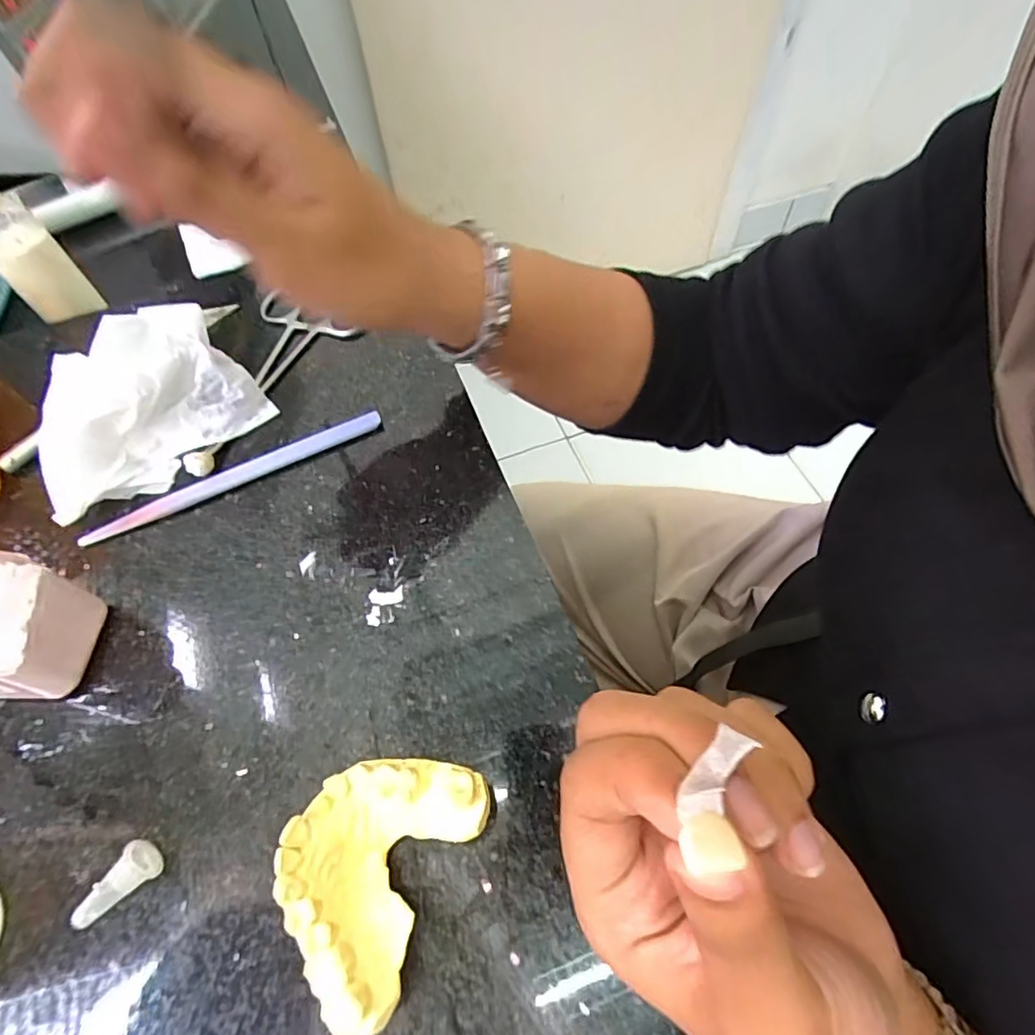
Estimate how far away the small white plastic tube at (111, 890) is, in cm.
18.2
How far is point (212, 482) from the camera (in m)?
0.263
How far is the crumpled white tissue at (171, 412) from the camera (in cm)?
26.0
